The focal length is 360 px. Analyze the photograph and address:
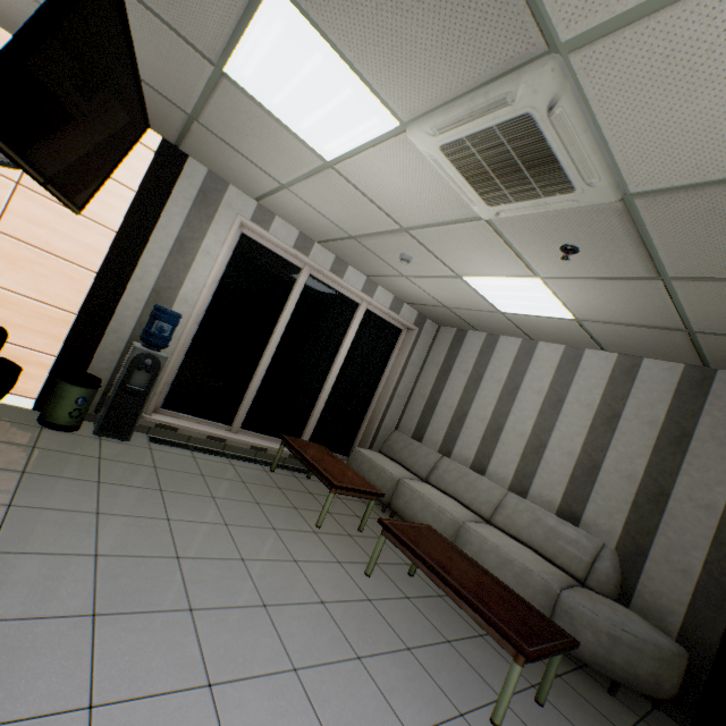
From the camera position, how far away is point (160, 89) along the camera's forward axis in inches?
123

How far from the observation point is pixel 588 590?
12.4 ft

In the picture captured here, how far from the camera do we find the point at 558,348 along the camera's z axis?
521 centimetres

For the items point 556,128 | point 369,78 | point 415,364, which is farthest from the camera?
point 415,364

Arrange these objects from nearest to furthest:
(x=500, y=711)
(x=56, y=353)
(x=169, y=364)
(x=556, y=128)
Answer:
(x=556, y=128) < (x=500, y=711) < (x=56, y=353) < (x=169, y=364)

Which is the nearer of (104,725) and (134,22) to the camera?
(104,725)

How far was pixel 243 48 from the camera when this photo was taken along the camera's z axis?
2.28 m

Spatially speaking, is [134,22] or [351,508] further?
[351,508]

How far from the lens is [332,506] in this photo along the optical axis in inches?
190

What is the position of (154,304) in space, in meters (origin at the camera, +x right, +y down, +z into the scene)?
(-2.50, -0.70, 4.36)

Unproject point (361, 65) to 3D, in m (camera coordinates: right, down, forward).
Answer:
(-0.01, -1.67, 2.04)

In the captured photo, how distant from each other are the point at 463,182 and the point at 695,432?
367cm

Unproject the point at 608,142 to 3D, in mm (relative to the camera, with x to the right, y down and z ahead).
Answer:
(1261, -1133, 1864)

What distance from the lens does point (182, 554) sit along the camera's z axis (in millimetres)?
2639

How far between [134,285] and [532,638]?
16.5ft

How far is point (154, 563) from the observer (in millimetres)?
2434

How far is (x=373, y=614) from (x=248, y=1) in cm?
413

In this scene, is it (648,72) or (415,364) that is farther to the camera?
(415,364)

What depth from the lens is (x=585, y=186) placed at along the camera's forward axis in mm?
2131

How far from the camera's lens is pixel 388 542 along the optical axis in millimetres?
4434

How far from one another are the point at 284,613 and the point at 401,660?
88 centimetres

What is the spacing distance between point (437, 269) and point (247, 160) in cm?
239

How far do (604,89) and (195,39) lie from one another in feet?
8.11
